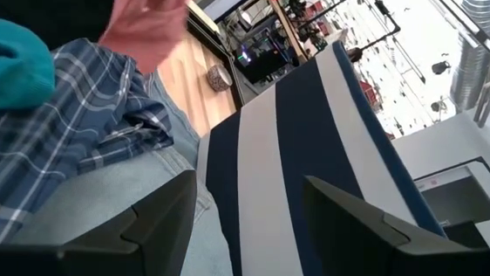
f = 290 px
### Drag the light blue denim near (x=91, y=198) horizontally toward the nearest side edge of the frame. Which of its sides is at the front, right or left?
left

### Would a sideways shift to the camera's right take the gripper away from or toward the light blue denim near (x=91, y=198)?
away from

